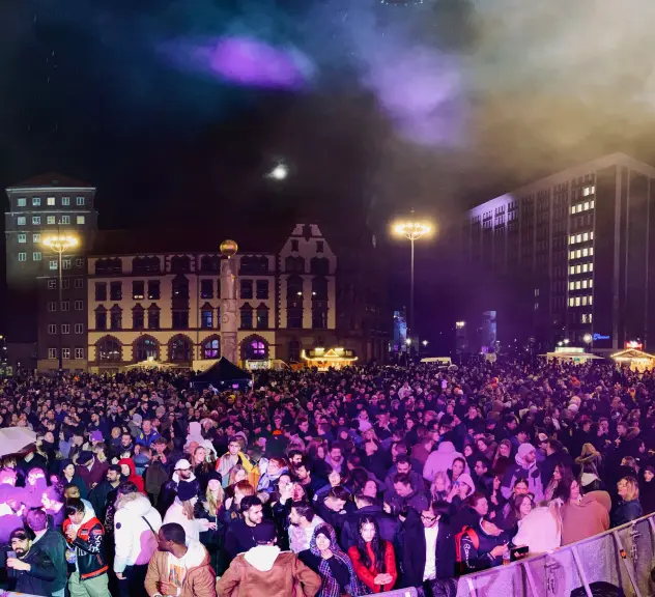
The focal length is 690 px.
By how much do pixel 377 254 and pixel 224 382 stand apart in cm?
5265

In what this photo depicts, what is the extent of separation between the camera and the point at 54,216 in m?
75.6

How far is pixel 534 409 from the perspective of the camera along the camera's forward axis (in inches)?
659

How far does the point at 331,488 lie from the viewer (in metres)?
7.67

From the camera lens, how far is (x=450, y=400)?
18.6 m

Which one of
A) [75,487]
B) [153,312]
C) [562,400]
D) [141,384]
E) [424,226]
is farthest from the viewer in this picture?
[153,312]

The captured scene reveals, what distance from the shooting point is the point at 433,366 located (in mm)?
41656

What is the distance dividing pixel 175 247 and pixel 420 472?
195 feet

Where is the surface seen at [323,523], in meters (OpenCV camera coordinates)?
(-0.03, 2.00, 6.16)

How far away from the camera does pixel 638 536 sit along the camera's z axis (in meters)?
6.68

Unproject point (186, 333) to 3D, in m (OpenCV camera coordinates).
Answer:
(-13.44, 3.30, 65.81)

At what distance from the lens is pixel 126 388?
2639cm

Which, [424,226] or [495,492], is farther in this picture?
[424,226]

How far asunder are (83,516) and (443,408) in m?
12.5

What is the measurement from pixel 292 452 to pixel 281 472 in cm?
78

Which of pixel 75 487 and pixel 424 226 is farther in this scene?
pixel 424 226

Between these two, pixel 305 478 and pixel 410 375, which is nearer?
pixel 305 478

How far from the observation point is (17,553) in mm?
6230

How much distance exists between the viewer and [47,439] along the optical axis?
498 inches

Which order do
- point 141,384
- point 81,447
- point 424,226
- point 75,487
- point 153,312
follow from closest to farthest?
point 75,487
point 81,447
point 141,384
point 424,226
point 153,312

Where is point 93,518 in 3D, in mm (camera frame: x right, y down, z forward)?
(-2305, 2172, 6832)

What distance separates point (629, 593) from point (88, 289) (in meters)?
66.1

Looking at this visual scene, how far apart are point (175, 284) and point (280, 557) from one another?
6299 cm
